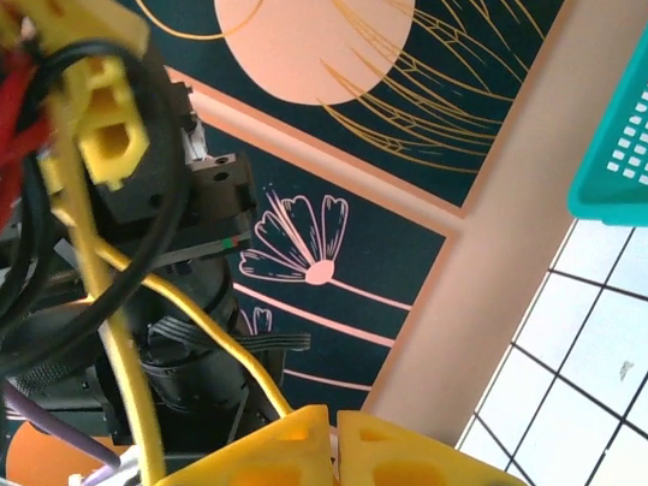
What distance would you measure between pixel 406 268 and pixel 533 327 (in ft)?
0.570

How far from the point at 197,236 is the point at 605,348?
41.8cm

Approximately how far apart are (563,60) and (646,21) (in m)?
0.117

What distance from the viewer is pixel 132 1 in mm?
592

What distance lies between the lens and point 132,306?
7.16 inches

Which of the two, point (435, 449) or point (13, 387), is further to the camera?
point (13, 387)

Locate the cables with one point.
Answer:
(108, 330)

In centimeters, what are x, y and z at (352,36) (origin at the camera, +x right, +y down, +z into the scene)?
(3.7, -26.1, 61.2)

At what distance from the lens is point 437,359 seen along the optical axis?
653 mm

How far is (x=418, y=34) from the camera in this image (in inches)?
24.22

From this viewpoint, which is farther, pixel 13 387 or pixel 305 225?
pixel 305 225

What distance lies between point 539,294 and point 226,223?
51.1cm

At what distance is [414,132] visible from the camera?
62.7 cm

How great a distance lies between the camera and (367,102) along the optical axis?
621 millimetres

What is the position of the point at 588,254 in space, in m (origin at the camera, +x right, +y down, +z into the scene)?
(0.290, 0.013, 0.518)

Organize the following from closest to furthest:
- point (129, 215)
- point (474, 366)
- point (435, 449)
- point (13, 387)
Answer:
point (435, 449) < point (129, 215) < point (13, 387) < point (474, 366)

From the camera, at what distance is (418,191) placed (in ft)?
2.083

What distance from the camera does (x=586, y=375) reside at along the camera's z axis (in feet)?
1.439
